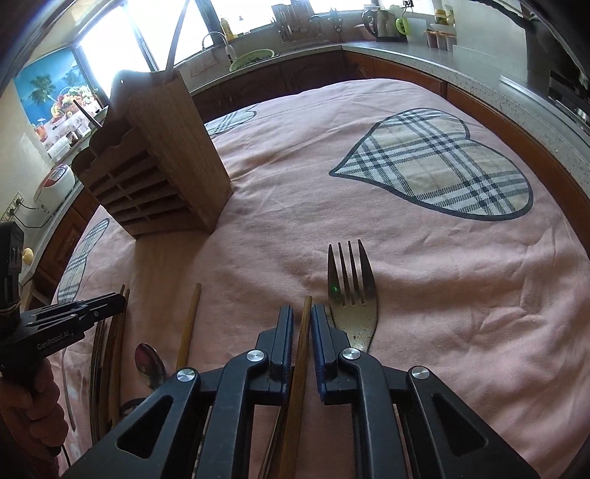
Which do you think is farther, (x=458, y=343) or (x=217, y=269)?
(x=217, y=269)

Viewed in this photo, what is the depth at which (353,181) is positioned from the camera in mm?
175

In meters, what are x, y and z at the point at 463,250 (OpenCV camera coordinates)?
(0.100, -0.002, 0.112)

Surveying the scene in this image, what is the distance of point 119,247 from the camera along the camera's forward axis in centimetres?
22.8

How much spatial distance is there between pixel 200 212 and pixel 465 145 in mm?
255

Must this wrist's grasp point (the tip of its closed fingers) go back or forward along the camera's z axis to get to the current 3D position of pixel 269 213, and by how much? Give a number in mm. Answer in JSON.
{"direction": "forward", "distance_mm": 50}

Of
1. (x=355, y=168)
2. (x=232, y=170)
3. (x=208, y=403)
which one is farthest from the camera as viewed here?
(x=232, y=170)

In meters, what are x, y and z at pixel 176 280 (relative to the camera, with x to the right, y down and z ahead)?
(-0.100, 0.022, 0.164)

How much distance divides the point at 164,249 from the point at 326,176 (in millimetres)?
166

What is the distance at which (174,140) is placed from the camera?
0.441ft

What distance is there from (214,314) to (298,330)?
58mm

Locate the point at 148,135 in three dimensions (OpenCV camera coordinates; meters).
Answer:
(-0.101, -0.078, 0.111)

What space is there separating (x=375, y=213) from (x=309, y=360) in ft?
0.342

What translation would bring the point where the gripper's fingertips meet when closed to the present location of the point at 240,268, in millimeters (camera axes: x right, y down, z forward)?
(-42, -25, 23)

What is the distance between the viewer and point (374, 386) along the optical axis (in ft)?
0.198

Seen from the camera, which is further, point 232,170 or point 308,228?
point 232,170

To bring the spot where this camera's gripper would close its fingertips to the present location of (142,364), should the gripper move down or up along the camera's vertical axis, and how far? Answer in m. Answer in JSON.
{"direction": "down", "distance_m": 0.038}

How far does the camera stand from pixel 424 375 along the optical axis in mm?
63

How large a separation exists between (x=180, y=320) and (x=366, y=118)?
11.29 inches

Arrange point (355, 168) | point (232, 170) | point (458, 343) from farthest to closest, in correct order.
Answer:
point (232, 170) > point (355, 168) > point (458, 343)

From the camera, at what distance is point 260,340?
9.3 cm

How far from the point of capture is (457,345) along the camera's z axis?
0.281ft

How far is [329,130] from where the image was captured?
0.769 ft

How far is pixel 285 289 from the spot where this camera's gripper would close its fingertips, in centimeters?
1.8

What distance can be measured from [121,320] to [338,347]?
0.636ft

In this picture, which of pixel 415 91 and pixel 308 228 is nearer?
pixel 308 228

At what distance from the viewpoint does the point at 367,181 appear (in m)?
0.170
